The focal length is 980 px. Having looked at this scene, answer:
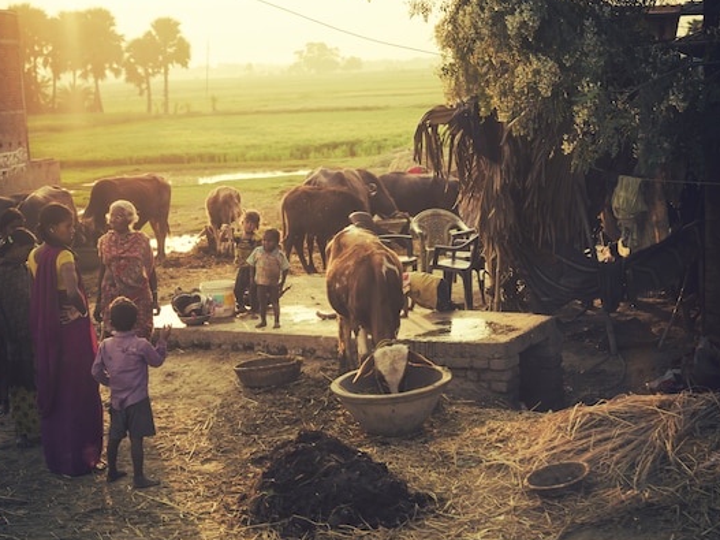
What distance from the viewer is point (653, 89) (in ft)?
26.3

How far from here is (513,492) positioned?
22.1ft

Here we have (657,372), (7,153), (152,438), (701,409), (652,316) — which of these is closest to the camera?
(701,409)

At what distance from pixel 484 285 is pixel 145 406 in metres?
7.51

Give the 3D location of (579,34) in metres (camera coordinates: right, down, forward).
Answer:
(1.94, -2.08, 8.64)

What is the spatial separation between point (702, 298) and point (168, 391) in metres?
5.24

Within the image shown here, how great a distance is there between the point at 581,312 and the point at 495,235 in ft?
5.37

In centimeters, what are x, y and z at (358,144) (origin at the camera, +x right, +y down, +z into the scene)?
(-7, -660, 5151)

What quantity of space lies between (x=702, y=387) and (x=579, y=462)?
186 centimetres

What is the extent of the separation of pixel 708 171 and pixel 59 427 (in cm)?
587

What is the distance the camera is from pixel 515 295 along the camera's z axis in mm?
12065

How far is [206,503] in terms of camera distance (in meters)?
6.96

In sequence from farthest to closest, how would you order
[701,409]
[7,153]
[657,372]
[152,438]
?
[7,153] > [657,372] > [152,438] > [701,409]

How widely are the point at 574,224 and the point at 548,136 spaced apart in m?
1.27

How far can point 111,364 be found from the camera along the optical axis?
23.1 feet

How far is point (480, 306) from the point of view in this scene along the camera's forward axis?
43.3ft

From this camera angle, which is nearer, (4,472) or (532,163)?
(4,472)

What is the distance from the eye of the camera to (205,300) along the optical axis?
11312 mm

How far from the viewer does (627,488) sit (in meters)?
6.39

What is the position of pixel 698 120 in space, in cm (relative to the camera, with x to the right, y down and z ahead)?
(275, -121, 795)

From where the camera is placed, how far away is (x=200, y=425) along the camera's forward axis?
28.5 ft

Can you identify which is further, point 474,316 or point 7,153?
point 7,153

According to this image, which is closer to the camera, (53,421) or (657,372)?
(53,421)
